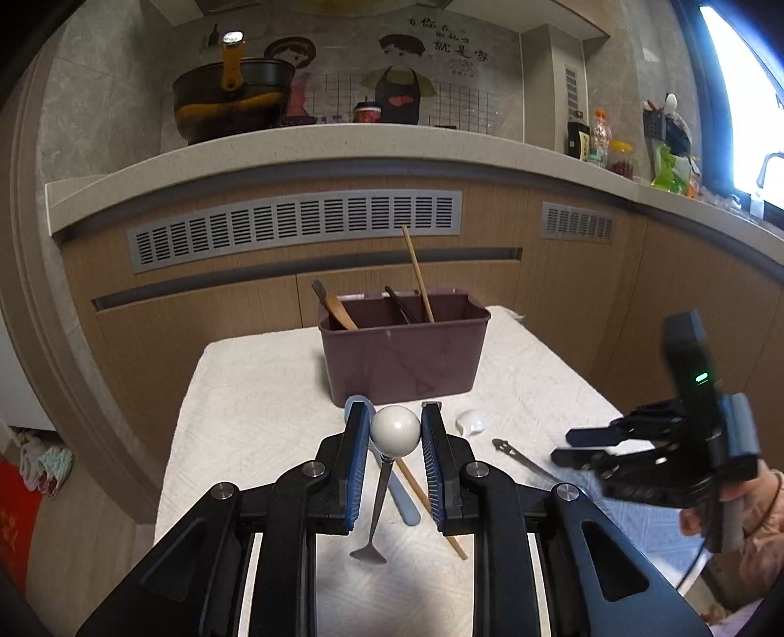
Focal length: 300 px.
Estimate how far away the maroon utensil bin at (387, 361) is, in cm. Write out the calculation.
Real size ≈ 17.7 cm
Opposite edges: (324, 352), (483, 341)
Size in pixels = √((483 - 324)² + (352 - 341)²) = 159 px
Distance = focal length · real size / size in pixels = 300 · 17.7 / 159 = 33.4 cm
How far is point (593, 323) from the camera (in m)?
0.746
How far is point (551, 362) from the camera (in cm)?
42.5
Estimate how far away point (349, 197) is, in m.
0.439
